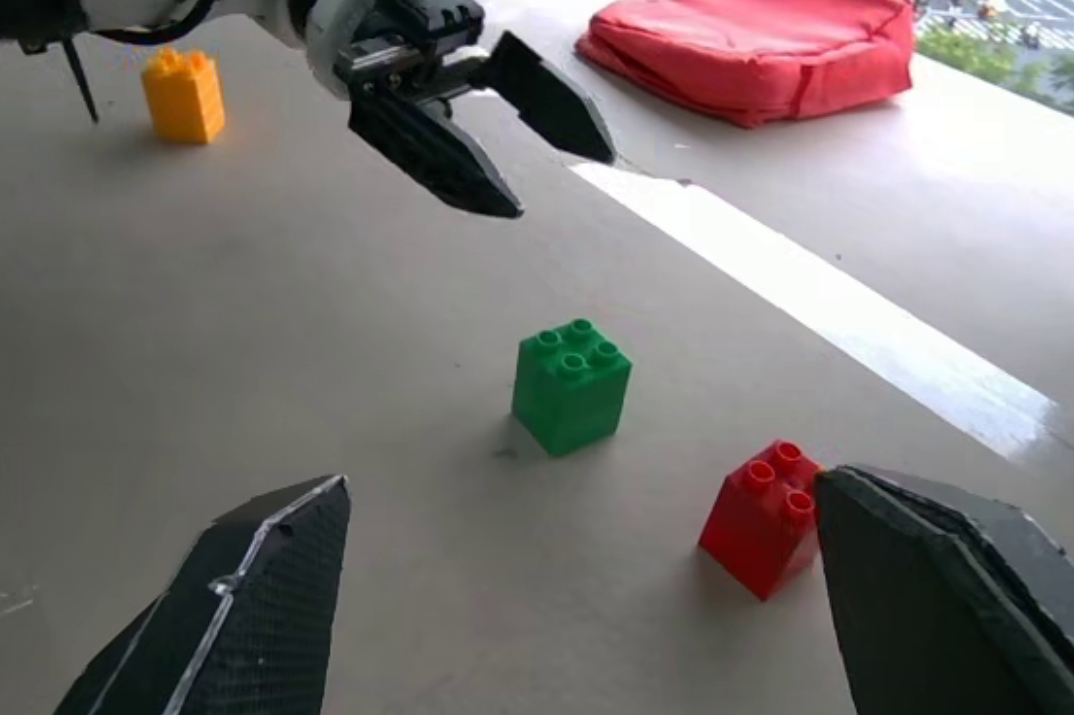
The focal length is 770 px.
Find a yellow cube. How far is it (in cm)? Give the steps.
Position in the image: (185, 96)
Edges: (146, 99), (221, 93)
Apparent span = √((221 − 146)² + (99 − 93)²) = 75 px
True span ≈ 4.0 cm
Distance from the camera = focal length × true span ÷ apparent span = 770 × 4.0 ÷ 75 = 41.1 cm
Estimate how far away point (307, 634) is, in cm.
8.4
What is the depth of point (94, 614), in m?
0.226
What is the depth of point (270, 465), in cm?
27.4
